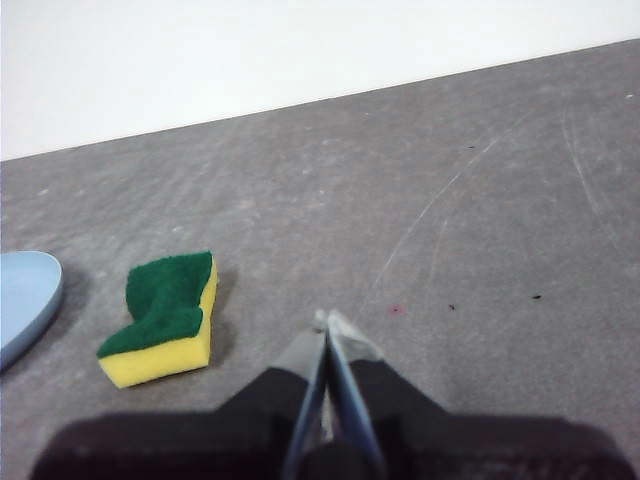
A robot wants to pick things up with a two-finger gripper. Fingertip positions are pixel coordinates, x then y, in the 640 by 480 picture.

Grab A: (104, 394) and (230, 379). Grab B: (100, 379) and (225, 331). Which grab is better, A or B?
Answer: B

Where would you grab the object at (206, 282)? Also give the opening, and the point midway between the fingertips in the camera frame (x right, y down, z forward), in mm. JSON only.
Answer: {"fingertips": [[124, 310], [226, 305]], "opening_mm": 88, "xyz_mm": [-118, 53, 347]}

